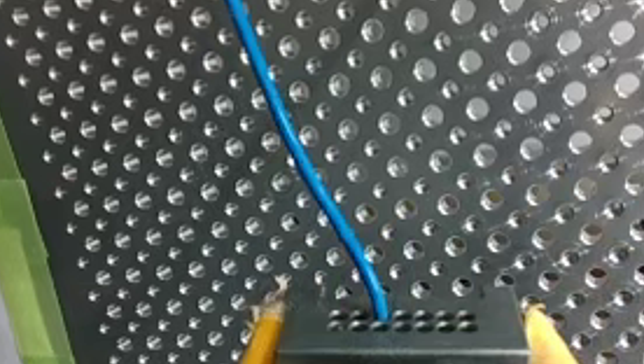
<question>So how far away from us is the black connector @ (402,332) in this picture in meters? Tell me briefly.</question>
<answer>Somewhere near 0.115 m.</answer>
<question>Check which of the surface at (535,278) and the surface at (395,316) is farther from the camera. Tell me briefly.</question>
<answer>The surface at (535,278) is further.</answer>
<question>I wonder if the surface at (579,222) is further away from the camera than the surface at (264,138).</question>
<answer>nope</answer>
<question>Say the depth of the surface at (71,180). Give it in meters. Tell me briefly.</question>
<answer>I'd say 0.390 m.</answer>
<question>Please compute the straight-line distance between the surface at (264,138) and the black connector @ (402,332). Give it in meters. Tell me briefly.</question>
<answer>That's roughly 0.233 m.</answer>
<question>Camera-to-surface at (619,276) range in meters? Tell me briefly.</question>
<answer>I'd say 0.290 m.</answer>
